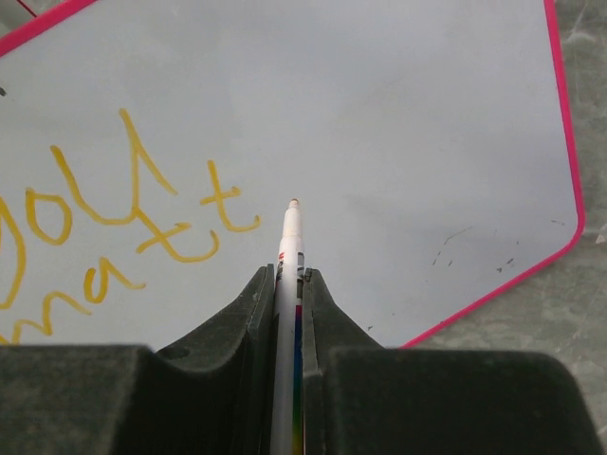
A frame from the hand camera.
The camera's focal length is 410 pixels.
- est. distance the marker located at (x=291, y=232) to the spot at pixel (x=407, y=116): 5 inches
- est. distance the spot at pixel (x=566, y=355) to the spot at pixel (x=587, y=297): 2 inches
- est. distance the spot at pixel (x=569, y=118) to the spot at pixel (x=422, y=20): 5 inches
